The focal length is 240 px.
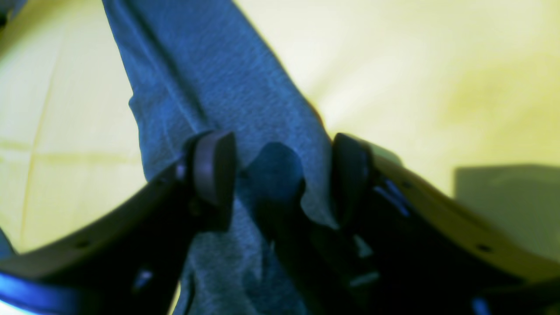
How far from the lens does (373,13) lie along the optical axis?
0.392 feet

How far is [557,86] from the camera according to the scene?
3.47 inches
